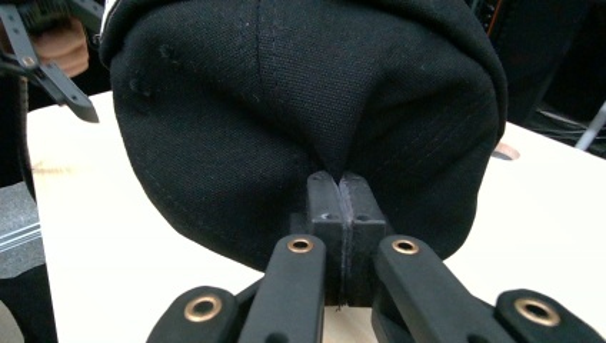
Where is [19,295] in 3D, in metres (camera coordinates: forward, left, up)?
(0.353, 0.323, -0.141)

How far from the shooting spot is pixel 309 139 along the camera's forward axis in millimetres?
104

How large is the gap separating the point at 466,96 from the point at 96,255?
34.3cm

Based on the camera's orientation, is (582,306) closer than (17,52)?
No

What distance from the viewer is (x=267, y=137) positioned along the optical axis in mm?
114

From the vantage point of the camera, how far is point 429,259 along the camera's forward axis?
66mm

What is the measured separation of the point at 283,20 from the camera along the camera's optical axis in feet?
0.30

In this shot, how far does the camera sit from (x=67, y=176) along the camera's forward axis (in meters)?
0.40

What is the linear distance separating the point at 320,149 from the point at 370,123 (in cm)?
2.0

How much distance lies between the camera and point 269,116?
0.344ft

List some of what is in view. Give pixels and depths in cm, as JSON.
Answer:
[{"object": "cap", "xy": [300, 92], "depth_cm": 9.3}]

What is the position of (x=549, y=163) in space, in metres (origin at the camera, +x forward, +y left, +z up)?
(0.393, -0.315, 0.010)

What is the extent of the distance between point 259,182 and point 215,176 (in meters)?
0.02

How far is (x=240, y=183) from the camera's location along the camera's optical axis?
0.389ft

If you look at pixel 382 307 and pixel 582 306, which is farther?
pixel 582 306

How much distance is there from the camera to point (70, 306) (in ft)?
0.86

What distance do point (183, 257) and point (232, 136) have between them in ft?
0.74
